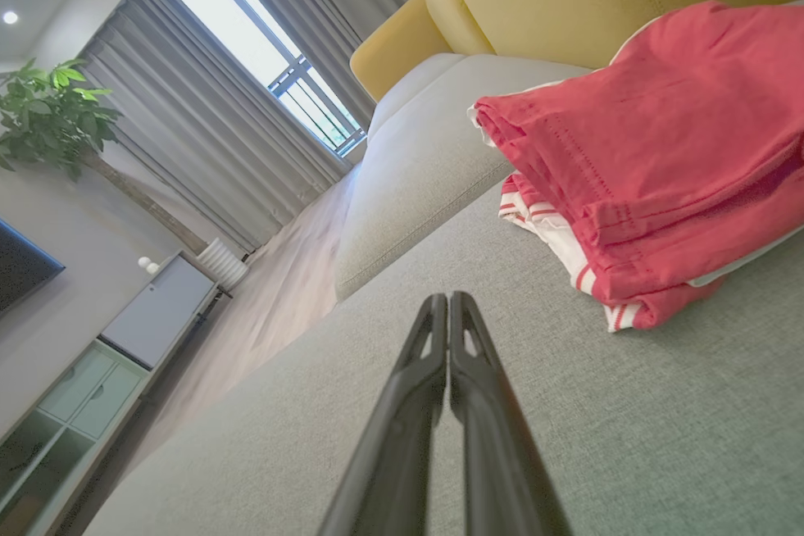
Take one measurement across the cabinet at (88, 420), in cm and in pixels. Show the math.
Actual size: about 36.2 cm
Opposite edges: (50, 386), (111, 441)
Size in the image = sqrt((111 - 50)^2 + (441 - 386)^2) = 82 px
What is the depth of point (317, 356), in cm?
37.5
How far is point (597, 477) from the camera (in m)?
0.156
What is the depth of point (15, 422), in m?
1.612
